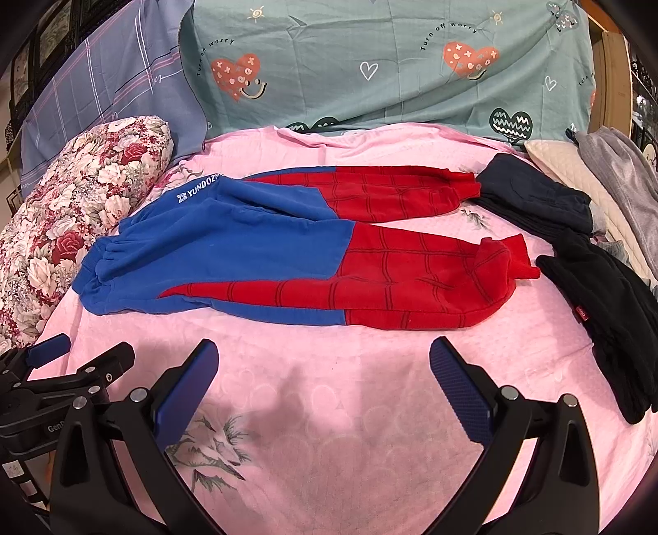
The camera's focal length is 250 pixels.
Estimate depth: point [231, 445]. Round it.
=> 14cm.
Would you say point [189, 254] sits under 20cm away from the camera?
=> No.
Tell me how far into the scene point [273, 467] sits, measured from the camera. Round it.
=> 13cm.
